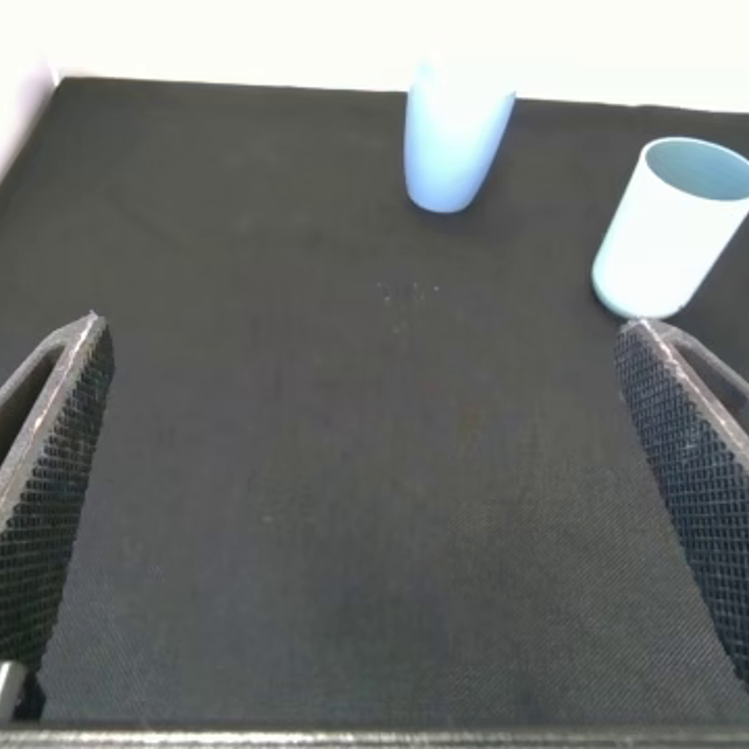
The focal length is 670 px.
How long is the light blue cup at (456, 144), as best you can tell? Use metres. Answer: Roughly 0.107 meters at its longest.
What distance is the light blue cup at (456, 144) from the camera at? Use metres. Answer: Roughly 0.476 meters.
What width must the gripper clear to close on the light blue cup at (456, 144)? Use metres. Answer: It's about 0.067 meters across.
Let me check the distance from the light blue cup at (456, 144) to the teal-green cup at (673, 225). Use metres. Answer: Estimated: 0.157 meters.
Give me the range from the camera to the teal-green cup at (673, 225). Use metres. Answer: 0.389 meters from the camera.
